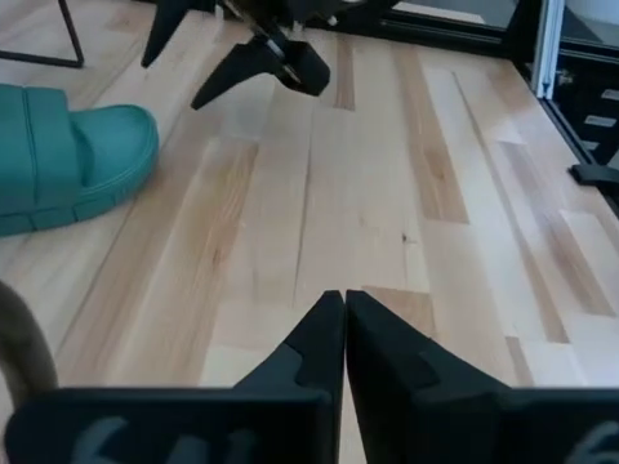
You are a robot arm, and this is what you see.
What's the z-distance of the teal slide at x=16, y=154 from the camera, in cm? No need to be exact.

24 cm.

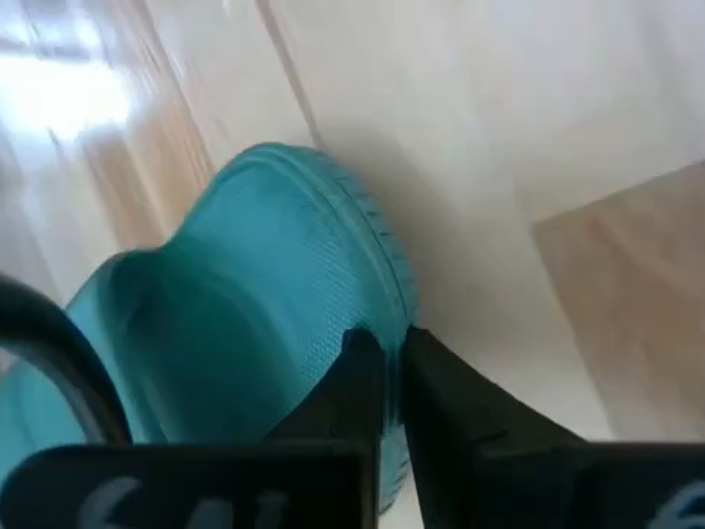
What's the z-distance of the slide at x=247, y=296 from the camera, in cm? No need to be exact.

13 cm.

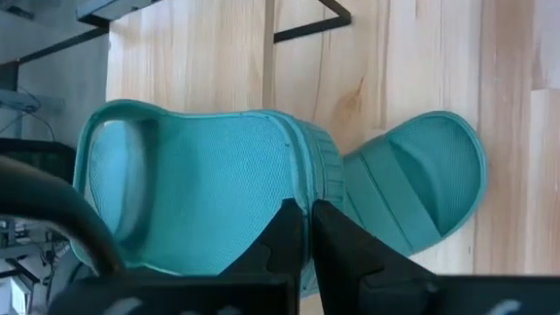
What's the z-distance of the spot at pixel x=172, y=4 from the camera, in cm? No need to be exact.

26 cm.

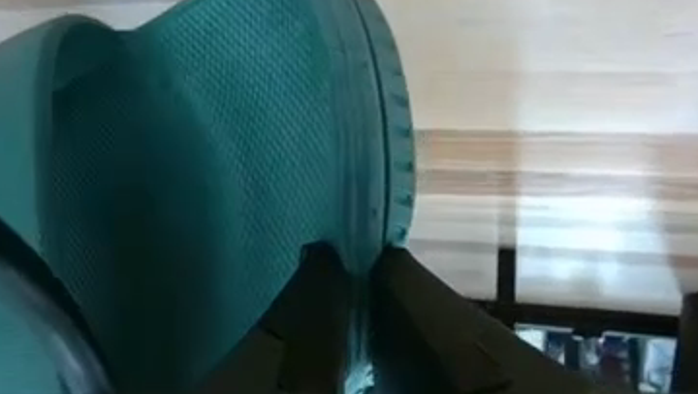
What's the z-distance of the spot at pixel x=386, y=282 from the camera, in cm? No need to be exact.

9 cm.

